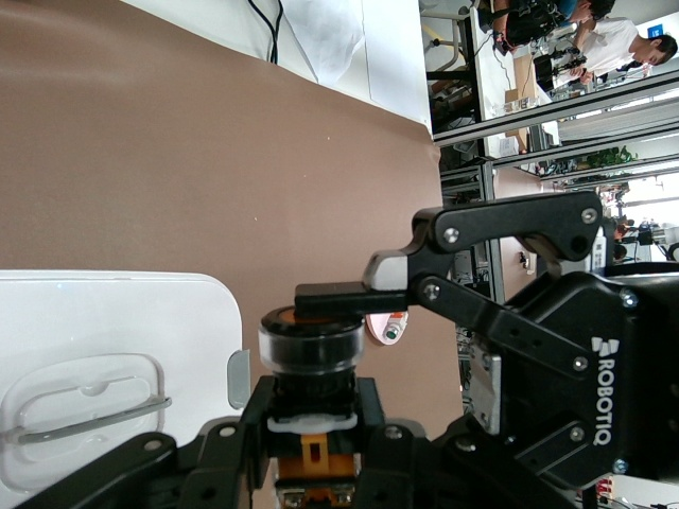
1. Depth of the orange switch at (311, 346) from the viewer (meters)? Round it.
0.13 m.
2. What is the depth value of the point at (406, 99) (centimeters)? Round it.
123 cm.
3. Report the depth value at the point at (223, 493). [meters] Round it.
0.09 m.
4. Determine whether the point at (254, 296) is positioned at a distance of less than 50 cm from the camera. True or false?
False.
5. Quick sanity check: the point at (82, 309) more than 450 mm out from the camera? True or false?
False.
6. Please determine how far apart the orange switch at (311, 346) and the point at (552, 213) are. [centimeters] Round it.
10 cm.
